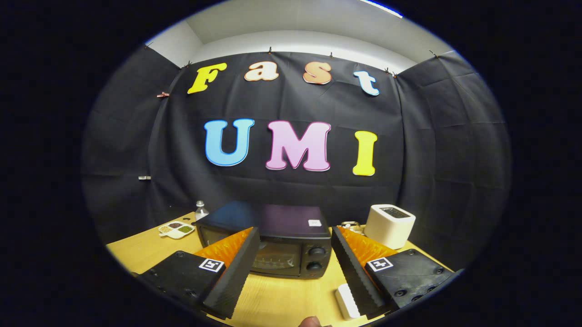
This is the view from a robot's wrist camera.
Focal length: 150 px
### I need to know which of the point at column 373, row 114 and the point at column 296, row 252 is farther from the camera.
The point at column 373, row 114.

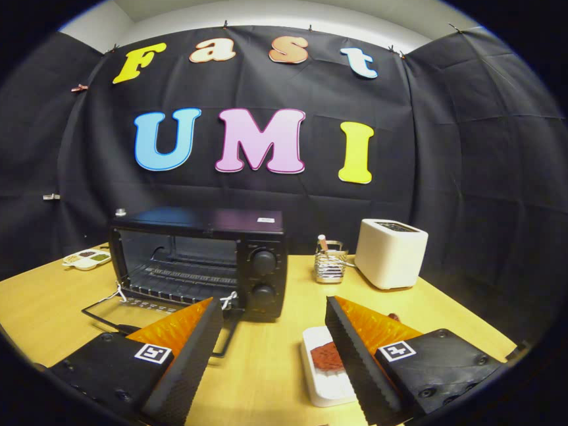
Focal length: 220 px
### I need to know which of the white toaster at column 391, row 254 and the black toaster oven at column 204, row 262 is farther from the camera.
The black toaster oven.

